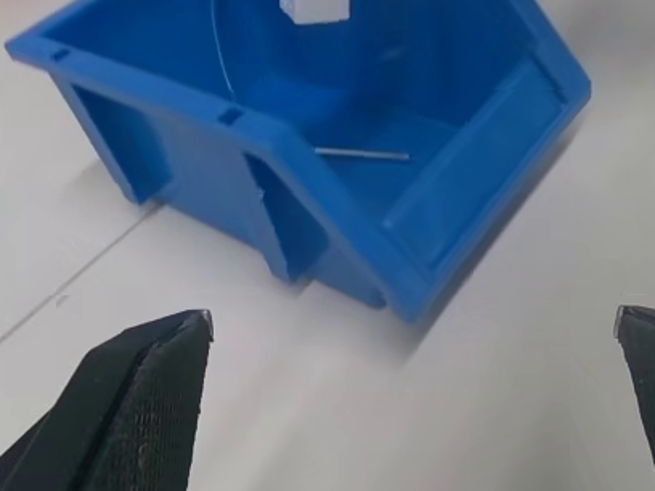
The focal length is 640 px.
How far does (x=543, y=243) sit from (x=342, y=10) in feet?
0.354

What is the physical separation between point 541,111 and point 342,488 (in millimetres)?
141

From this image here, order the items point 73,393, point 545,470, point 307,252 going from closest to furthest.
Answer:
point 73,393 → point 545,470 → point 307,252

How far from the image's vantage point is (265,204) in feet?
0.650

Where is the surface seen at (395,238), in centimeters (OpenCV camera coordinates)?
(1.9, -0.2, 17.8)

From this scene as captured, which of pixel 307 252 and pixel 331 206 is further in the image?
pixel 307 252

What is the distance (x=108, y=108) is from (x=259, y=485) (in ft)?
0.480

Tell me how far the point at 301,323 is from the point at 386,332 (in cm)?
3.1

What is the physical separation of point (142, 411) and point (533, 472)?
12.8 centimetres

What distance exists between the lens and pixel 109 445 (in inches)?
2.57

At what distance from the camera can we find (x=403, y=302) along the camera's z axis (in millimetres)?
176

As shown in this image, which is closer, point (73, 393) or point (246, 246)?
point (73, 393)

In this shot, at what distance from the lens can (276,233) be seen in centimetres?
20.7

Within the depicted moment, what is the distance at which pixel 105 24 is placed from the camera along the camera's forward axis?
26.2 cm

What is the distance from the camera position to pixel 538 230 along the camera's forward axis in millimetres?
225

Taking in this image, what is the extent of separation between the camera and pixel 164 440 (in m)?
0.080

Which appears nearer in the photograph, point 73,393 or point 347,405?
point 73,393

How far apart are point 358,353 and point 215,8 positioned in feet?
0.568

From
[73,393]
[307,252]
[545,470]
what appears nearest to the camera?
[73,393]

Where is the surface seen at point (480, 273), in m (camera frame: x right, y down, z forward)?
(0.054, 0.010, 0.220)

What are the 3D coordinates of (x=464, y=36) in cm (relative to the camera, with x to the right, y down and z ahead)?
(5.2, -7.9, 23.8)

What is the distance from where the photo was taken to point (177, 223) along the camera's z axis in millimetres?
276

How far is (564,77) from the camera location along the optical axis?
0.221 m
